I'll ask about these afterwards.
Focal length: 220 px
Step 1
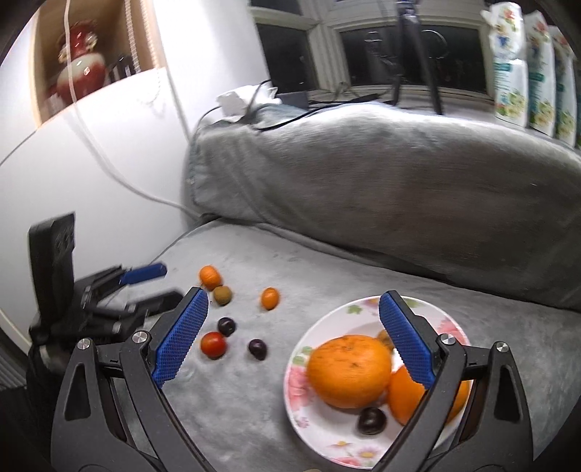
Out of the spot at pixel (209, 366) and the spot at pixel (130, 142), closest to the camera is the spot at pixel (209, 366).
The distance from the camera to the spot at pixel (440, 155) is seventeen centimetres.
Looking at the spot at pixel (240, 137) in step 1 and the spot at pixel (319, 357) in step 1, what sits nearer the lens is the spot at pixel (319, 357) in step 1.
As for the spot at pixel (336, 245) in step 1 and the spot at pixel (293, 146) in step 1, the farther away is the spot at pixel (336, 245) in step 1.
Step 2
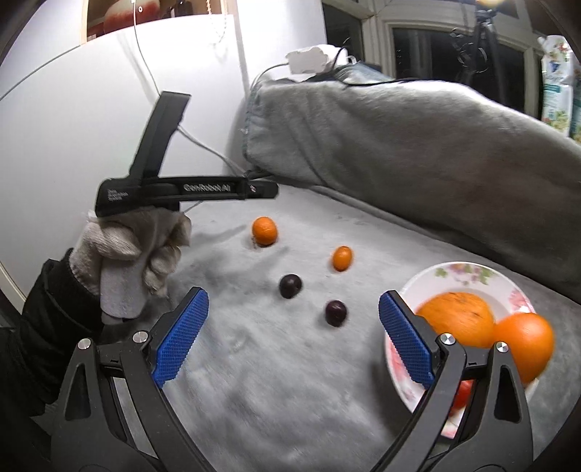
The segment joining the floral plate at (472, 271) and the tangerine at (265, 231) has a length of twenty-six centimetres.
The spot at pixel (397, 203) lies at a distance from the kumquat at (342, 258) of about thirteen centimetres.
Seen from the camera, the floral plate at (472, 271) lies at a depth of eighteen centimetres.
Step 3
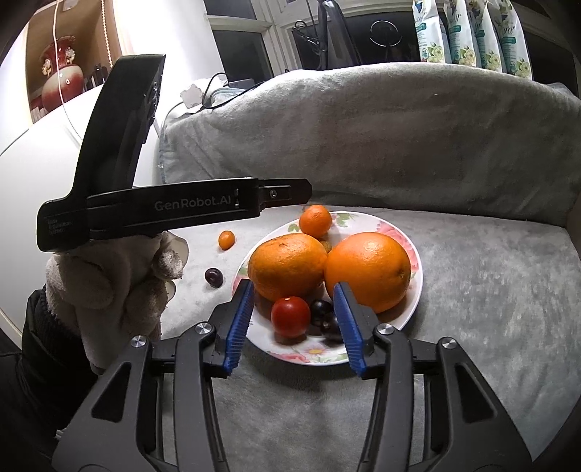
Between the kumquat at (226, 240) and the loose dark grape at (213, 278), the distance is seven centimetres.
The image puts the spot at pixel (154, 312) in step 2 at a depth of twenty-two centimetres.
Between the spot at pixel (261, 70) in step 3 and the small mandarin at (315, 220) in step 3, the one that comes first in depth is the small mandarin at (315, 220) in step 3.
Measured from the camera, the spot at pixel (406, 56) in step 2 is seventy-two centimetres away.
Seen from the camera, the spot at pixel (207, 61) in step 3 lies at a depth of fifty-three centimetres.
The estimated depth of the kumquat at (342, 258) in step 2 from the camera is twenty-five centimetres.
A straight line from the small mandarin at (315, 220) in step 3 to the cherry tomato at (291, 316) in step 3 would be eleven centimetres long.
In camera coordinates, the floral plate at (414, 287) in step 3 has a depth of sixteen centimetres.
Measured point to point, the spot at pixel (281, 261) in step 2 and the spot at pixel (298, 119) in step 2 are twenty-five centimetres apart.
